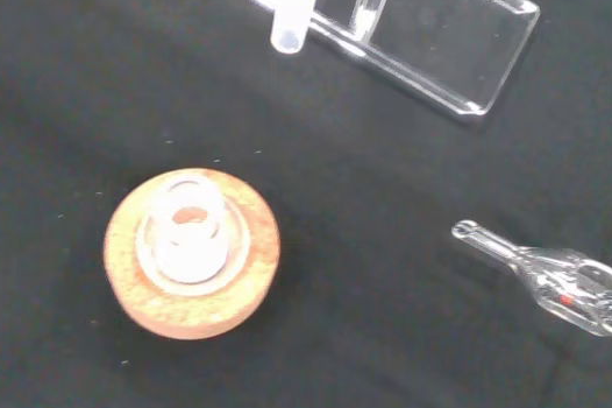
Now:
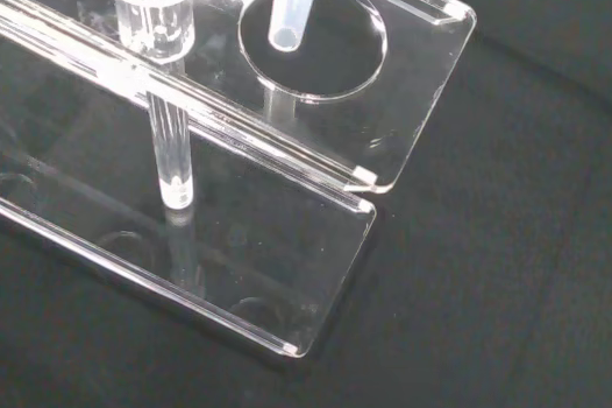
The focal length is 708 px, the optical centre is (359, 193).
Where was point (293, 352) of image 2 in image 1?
[474, 109]
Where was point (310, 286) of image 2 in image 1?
[486, 63]
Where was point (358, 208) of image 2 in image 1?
[522, 9]
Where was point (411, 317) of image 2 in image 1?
[569, 97]
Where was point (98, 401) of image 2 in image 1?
[324, 126]
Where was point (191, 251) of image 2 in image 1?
[389, 24]
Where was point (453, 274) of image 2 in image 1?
[603, 69]
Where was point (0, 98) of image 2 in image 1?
out of view
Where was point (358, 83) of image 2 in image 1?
out of view
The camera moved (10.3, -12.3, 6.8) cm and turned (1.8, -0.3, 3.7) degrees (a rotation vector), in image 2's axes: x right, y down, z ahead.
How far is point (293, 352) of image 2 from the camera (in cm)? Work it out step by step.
Same point in image 1: (474, 109)
Lens distortion: small
Without the rotation = (474, 109) rotated by (-1.8, 0.3, -3.7) degrees = (472, 124)
Parallax in y = 124 − 352 = -228 px
Pixels from centre = 124 − 193 = -69 px
Depth = (focal length × move down − pixels from centre × move ahead) ÷ parallax = (708 × (-12.3) − (-69) × 6.8) ÷ (-228) = (-8708.4 − (-469.2)) ÷ (-228) = -8239.2 ÷ (-228) = 36.1 cm
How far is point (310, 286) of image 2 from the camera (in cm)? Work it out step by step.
Same point in image 1: (486, 63)
Lens distortion: small
Without the rotation = (486, 63) rotated by (-1.8, 0.3, -3.7) degrees = (481, 78)
Parallax in y = 78 − 286 = -208 px
Pixels from centre = 78 − 193 = -115 px
Depth = (focal length × move down − pixels from centre × move ahead) ÷ parallax = (708 × (-12.3) − (-115) × 6.8) ÷ (-208) = (-8708.4 − (-782)) ÷ (-208) = -7926.4 ÷ (-208) = 38.1 cm
